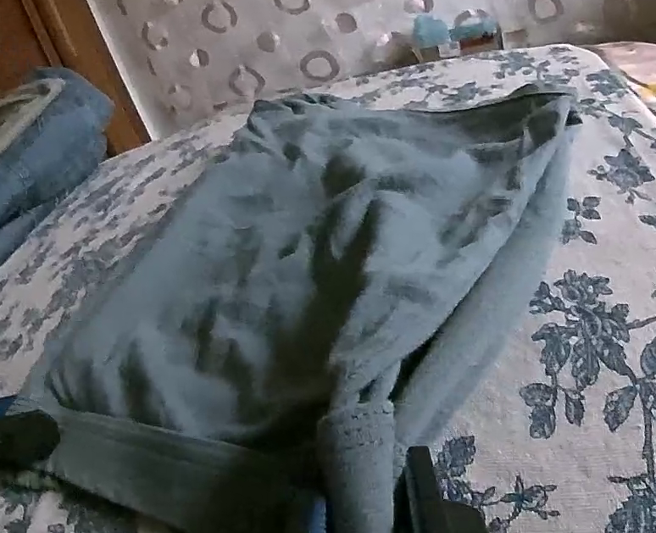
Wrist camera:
**Question:** i need the depth for the spot at pixel (x=548, y=290)
I need it in mm. Roughly is fine. Tell me briefly.
**Answer:** About 171 millimetres from the camera.

**Question:** i need the depth for the spot at pixel (x=64, y=113)
I need it in mm. Roughly is fine. Tell me briefly.
**Answer:** About 486 millimetres from the camera.

**Question:** i need the depth for the spot at pixel (x=174, y=163)
I need it in mm. Roughly is fine. Tell me briefly.
**Answer:** About 444 millimetres from the camera.

**Question:** i need the depth for the spot at pixel (x=508, y=324)
I need it in mm. Roughly is fine. Tell me briefly.
**Answer:** About 161 millimetres from the camera.

**Question:** i need the depth for the spot at pixel (x=364, y=245)
I need it in mm. Roughly is fine. Tell me briefly.
**Answer:** About 195 millimetres from the camera.

**Question:** i need the depth for the spot at pixel (x=97, y=324)
I need it in mm. Roughly is fine. Tell me briefly.
**Answer:** About 223 millimetres from the camera.

**Question:** What's the depth of the spot at pixel (x=271, y=384) in this frame in mm? Roughly is fine. Tell me briefly.
**Answer:** Roughly 168 millimetres from the viewpoint.

**Question:** I need the actual distance from the spot at pixel (x=97, y=324) to the spot at pixel (x=508, y=324), not the on-screen one. I need it in mm. Roughly is fine. Tell me briefly.
**Answer:** 174 millimetres

